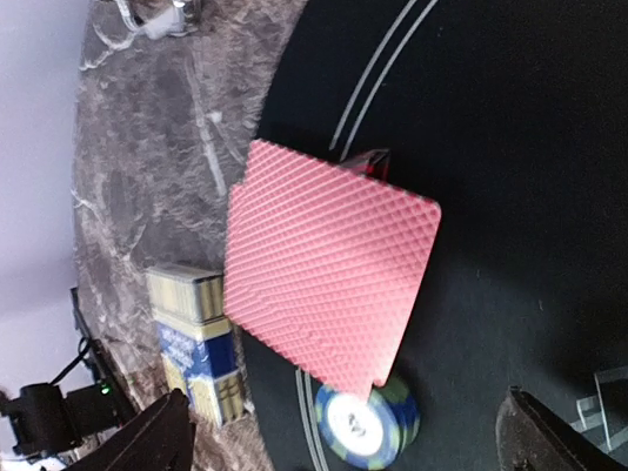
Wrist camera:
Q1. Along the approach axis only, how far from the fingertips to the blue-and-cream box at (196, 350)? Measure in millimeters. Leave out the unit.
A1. 89

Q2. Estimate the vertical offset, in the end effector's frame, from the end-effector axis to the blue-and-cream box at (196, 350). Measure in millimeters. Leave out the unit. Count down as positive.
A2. 68

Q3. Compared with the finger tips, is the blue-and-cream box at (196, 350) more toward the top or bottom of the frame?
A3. top

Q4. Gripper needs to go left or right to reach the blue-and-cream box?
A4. left

